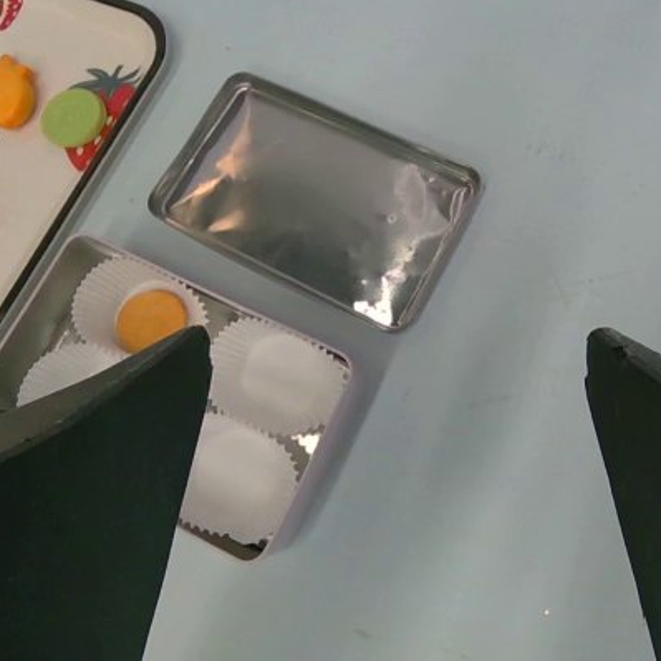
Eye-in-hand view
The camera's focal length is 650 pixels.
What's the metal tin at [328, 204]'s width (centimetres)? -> 11.8 centimetres
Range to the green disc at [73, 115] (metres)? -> 0.448 metres
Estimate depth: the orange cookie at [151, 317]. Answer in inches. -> 15.5 inches
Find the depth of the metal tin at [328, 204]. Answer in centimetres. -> 41.8 centimetres
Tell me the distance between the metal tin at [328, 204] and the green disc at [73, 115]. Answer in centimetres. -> 19.5 centimetres
